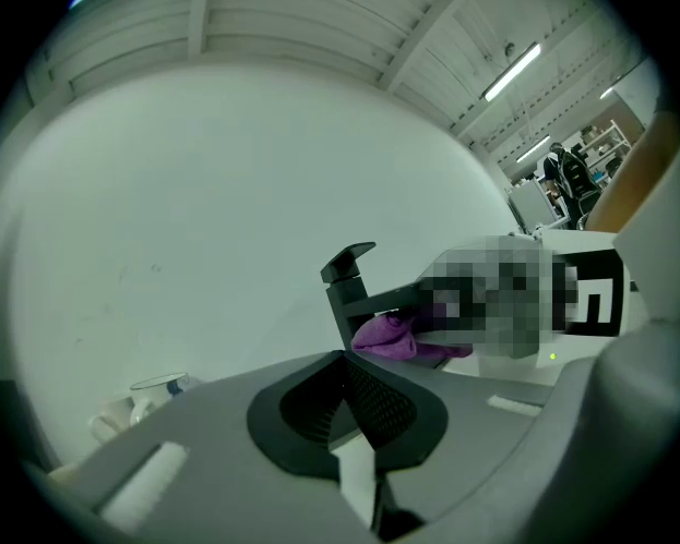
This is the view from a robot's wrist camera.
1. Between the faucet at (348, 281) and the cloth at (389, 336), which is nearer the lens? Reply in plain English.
The cloth is nearer.
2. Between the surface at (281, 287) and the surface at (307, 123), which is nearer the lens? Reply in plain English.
The surface at (281, 287) is nearer.
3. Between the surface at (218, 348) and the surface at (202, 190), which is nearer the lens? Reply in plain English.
The surface at (218, 348) is nearer.
